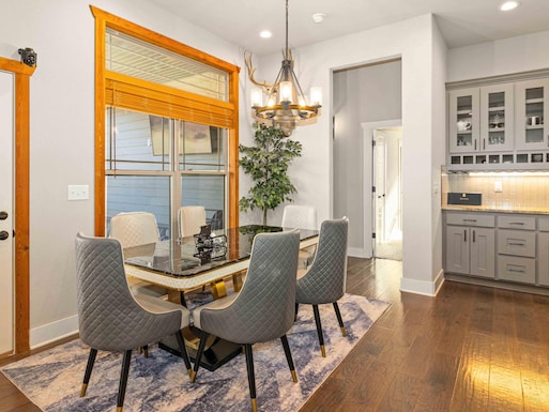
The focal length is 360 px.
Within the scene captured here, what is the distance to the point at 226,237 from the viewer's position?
125 inches

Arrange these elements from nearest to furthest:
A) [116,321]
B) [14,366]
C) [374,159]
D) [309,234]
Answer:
[116,321]
[14,366]
[309,234]
[374,159]

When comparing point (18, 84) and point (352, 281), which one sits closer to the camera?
point (18, 84)

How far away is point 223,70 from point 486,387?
418 centimetres

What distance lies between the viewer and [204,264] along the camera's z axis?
85.5 inches

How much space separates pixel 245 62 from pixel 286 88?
2337 millimetres

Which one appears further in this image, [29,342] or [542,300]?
[542,300]

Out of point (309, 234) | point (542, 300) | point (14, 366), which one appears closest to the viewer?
point (14, 366)

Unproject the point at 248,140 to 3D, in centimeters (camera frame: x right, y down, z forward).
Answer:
(-36, -91, 498)

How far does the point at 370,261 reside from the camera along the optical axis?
5.78 metres

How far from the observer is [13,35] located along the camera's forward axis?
2518 millimetres

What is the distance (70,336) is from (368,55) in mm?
4303

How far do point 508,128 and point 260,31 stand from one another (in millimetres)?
3256

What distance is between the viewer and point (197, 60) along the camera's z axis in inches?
166

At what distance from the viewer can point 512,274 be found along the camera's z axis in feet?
14.2

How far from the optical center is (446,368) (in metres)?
2.50

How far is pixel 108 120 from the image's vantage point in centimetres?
328

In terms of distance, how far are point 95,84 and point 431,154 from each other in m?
3.48

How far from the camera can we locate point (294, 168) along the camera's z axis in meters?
5.03

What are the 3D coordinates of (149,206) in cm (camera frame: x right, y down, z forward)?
(-133, 0, 375)

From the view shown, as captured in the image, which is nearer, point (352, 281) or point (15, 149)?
point (15, 149)

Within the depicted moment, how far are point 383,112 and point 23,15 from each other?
15.8ft

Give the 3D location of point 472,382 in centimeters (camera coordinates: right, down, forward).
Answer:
(125, 111, 234)
